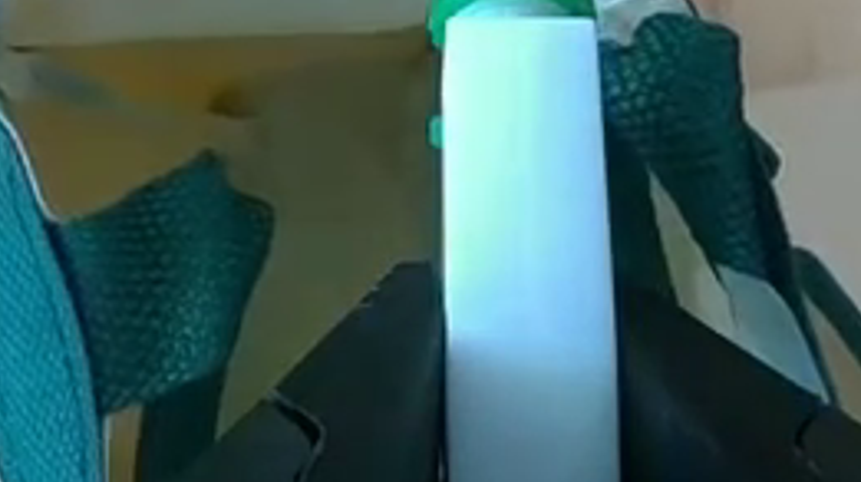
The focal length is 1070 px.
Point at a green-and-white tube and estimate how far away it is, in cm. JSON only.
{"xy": [519, 335], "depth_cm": 8.9}
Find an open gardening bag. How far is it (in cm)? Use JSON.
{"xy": [57, 255], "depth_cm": 13.4}
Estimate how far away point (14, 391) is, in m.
0.138
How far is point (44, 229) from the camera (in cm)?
13.4
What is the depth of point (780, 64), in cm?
26.5
